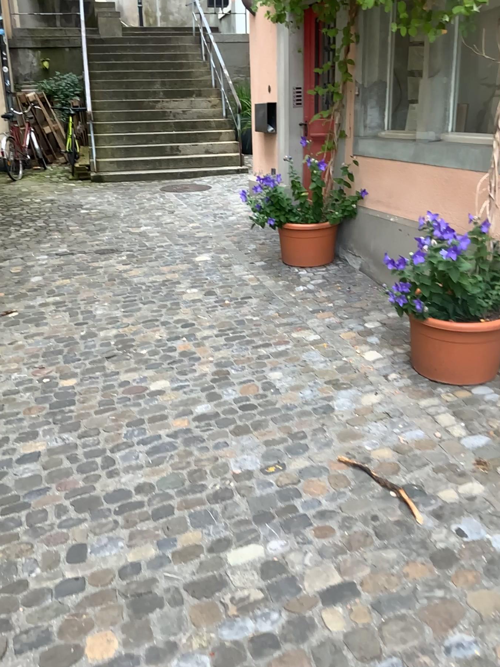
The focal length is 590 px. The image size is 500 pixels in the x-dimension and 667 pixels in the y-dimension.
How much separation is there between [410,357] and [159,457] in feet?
4.88

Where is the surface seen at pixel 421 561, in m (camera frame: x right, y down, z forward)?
(0.56, 0.75, 1.97)

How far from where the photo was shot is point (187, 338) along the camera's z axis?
11.7 ft

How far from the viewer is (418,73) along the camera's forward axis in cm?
413

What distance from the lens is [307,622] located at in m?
1.78

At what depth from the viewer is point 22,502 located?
2302mm

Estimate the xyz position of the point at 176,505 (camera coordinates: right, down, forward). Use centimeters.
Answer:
(-28, 65, 226)

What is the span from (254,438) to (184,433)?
0.32 metres

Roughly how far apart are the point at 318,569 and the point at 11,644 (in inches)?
37.3

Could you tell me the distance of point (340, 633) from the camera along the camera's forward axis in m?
1.74

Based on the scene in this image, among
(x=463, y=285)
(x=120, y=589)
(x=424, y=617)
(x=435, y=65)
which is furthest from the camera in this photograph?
(x=435, y=65)

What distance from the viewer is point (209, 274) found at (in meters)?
4.58

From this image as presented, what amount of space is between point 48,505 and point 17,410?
78 centimetres

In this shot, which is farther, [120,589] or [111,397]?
[111,397]

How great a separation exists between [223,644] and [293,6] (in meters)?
4.03

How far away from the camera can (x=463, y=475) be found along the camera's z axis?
2370mm

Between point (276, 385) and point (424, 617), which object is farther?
point (276, 385)

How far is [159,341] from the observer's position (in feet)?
11.6

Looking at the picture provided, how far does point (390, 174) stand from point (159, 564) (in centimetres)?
305

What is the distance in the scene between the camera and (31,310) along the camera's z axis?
4.03 meters

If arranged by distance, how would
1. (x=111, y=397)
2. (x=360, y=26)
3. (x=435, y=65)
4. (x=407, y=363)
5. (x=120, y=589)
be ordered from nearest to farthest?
(x=120, y=589), (x=111, y=397), (x=407, y=363), (x=435, y=65), (x=360, y=26)

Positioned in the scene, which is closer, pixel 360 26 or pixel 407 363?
pixel 407 363

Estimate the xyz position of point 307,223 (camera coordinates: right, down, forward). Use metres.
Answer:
(0.43, -0.82, 4.46)
